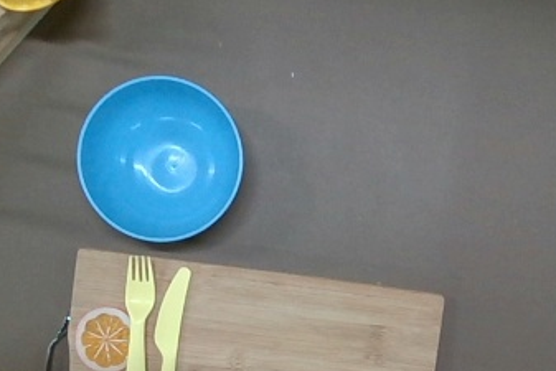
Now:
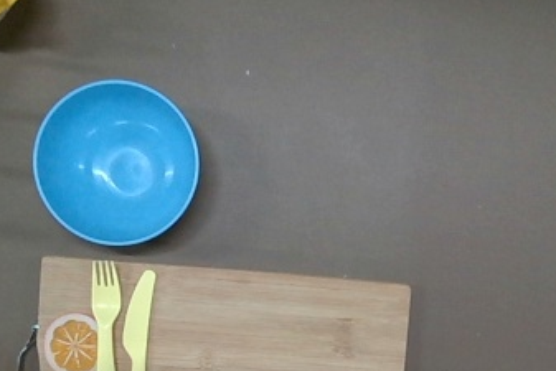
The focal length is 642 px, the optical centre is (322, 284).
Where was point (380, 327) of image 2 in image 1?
[412, 336]
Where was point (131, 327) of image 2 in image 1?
[163, 323]
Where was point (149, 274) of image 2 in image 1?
[184, 271]
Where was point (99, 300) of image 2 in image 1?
[133, 295]
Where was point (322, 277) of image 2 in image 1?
[356, 283]
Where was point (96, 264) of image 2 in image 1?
[132, 259]
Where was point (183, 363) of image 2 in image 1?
[214, 362]
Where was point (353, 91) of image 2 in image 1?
[397, 99]
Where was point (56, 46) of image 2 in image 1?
[103, 39]
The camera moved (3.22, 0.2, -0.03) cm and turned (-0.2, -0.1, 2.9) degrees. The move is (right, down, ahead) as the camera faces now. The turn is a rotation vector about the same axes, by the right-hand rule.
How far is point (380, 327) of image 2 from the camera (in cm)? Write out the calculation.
Match in image 1: (412, 336)
Lens distortion: small
Corrected for the turn = (412, 336) rotated by (0.2, 0.1, -2.9) degrees = (416, 329)
Parallax in x = 416 - 380 = 36 px
Pixels from centre = 416 - 322 = 94 px
Depth = (focal length × move right - pixels from centre × move ahead) / parallax = (642 × 3.22 - 94 × (-0.03)) / 36 = (2067.24 - (-2.82)) / 36 = 2070.06 / 36 = 57.5 cm
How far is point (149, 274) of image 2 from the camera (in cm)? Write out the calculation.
Match in image 1: (184, 271)
Lens distortion: small
Corrected for the turn = (184, 271) rotated by (0.2, 0.1, -2.9) degrees = (185, 276)
Parallax in x = 185 - 149 = 36 px
Pixels from centre = 185 - 322 = -137 px
Depth = (focal length × move right - pixels from centre × move ahead) / parallax = (642 × 3.22 - (-137) × (-0.03)) / 36 = (2067.24 - 4.11) / 36 = 2063.13 / 36 = 57.3 cm
